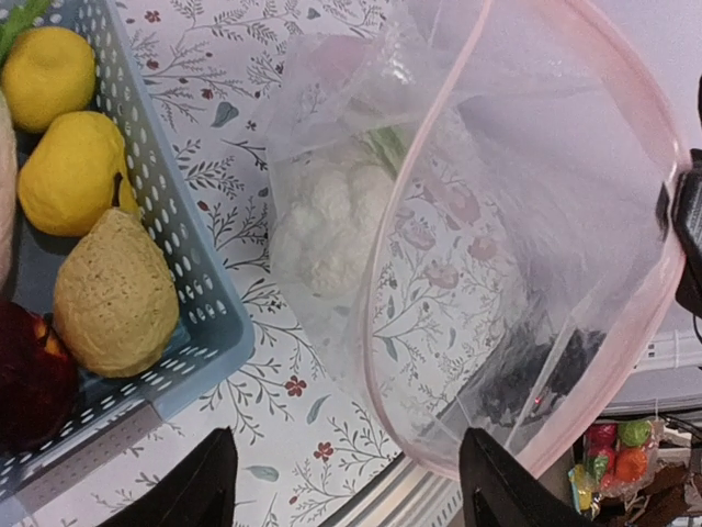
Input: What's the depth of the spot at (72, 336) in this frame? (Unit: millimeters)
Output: 145 mm
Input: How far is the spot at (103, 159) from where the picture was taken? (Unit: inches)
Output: 6.5 in
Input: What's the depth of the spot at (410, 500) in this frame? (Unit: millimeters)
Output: 329 mm
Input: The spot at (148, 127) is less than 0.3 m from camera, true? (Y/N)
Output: Y
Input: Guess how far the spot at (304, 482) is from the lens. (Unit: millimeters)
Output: 264 mm
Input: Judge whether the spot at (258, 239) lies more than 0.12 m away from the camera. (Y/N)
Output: Y
